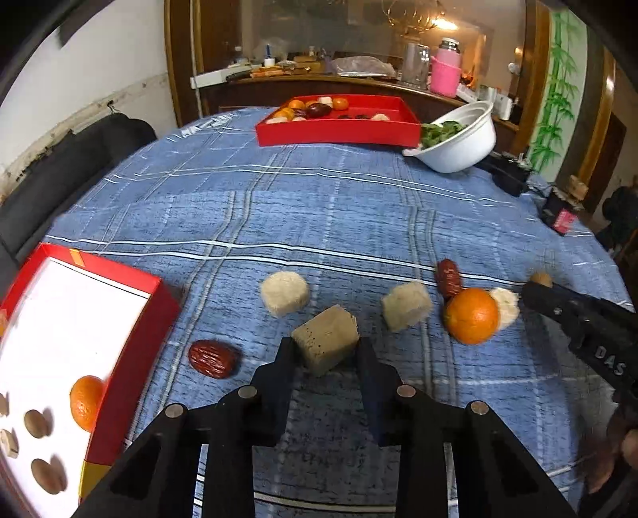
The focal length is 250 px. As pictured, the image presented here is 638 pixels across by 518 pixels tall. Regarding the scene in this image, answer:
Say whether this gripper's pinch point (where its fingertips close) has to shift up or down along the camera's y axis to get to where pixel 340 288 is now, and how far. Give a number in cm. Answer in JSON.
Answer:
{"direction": "up", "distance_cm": 3.1}

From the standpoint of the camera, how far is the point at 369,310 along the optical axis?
145 millimetres

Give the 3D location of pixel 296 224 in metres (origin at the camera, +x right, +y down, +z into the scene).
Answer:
(-0.020, -0.047, 0.193)

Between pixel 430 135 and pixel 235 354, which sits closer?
pixel 235 354

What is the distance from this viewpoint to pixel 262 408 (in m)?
0.07

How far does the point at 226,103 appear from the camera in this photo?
0.74 meters

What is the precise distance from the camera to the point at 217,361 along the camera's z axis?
0.11 metres

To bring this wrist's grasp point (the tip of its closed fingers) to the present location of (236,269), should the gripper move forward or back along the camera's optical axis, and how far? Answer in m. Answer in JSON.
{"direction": "forward", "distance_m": 0.031}

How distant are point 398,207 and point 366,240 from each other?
0.137ft

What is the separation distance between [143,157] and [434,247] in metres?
0.48

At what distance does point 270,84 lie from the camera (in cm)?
60.1

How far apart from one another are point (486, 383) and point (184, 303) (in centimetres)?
19.5

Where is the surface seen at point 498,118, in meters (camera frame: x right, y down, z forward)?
(0.470, -0.437, 0.408)

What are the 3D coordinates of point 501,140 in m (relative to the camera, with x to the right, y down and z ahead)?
(0.497, -0.392, 0.453)

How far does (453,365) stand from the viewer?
12.2cm

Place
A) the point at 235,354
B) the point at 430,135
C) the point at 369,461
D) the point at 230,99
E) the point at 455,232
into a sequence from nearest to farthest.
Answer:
the point at 369,461 < the point at 235,354 < the point at 455,232 < the point at 430,135 < the point at 230,99

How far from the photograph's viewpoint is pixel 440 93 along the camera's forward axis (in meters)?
0.45

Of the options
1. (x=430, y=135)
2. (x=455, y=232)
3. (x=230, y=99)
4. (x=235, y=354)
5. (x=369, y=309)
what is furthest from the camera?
(x=230, y=99)

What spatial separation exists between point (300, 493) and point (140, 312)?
4.73 inches

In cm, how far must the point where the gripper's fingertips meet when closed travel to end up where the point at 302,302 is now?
2.7

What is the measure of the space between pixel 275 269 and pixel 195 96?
1373mm

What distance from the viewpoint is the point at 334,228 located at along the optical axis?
0.628ft

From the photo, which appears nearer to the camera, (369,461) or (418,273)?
(369,461)

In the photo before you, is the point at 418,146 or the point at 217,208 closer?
the point at 217,208

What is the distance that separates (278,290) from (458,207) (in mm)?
214

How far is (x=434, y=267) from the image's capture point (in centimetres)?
16.9

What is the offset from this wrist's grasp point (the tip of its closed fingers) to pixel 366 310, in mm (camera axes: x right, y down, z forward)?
(27, -18, 14)
